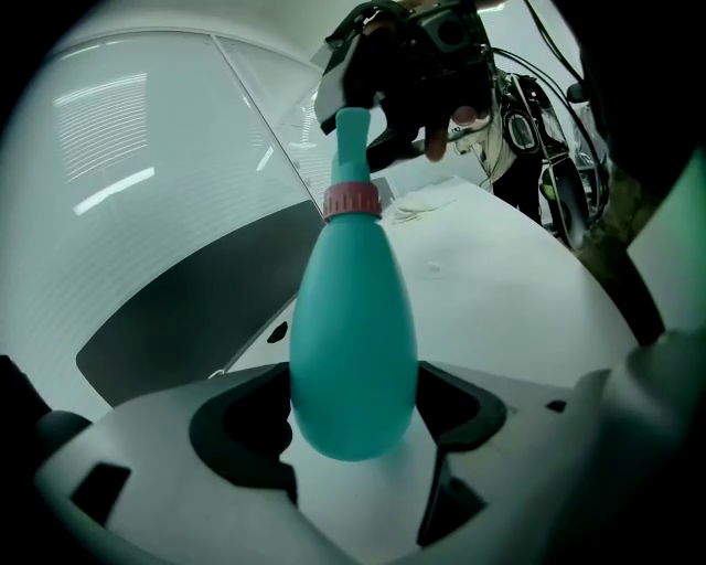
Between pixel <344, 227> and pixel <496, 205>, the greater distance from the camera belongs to pixel <496, 205>.
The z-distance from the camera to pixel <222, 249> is 0.34 m.
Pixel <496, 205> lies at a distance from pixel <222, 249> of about 0.69 m.
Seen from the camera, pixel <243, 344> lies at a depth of 0.35 m.
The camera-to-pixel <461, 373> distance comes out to 0.06 m.
